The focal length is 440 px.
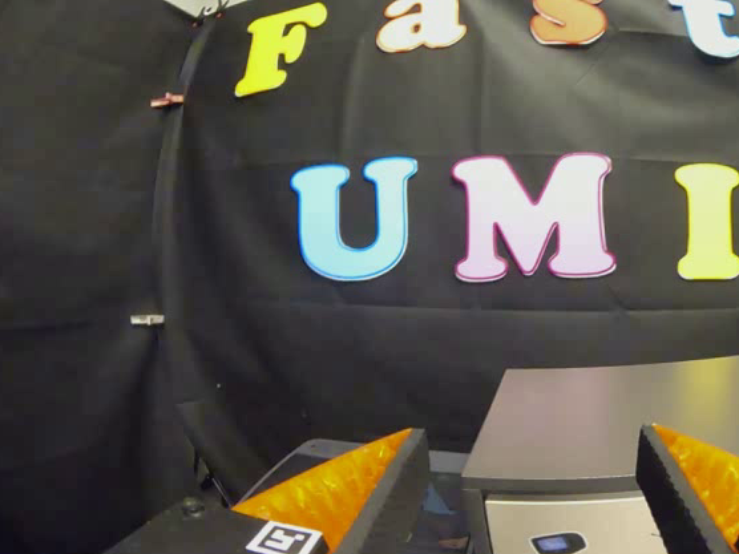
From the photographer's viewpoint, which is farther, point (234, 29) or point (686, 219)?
point (234, 29)

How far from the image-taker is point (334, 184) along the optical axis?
1.053m

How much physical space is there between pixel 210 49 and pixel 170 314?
979mm

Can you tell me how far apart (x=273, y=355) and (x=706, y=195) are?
1.170 meters

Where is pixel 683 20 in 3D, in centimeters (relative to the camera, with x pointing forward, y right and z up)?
(71.0, 71.9, 77.9)

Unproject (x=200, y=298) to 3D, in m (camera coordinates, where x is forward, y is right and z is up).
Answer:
(1.251, -0.523, -0.074)

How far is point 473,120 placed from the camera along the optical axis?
3.024 ft

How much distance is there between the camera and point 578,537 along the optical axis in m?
0.267

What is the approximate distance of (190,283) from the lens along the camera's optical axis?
1263 millimetres

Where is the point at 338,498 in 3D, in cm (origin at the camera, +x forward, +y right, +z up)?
(10.6, -1.4, -6.8)

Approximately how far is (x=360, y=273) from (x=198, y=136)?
75.8cm

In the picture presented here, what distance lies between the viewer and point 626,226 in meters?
0.803

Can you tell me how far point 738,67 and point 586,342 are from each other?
2.959 ft

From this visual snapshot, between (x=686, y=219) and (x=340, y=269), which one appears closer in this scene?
(x=686, y=219)

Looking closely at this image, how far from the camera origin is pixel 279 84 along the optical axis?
113.6 centimetres

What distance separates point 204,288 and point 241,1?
1.164m

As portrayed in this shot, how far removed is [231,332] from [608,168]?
42.96 inches

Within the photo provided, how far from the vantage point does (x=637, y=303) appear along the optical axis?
802 millimetres

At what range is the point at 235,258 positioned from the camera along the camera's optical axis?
1184 millimetres

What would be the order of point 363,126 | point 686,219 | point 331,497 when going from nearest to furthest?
point 331,497 → point 686,219 → point 363,126

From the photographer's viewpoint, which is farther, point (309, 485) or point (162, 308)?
point (162, 308)

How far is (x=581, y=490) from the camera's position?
0.861 ft

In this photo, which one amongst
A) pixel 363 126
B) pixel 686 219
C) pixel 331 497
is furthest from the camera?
pixel 363 126
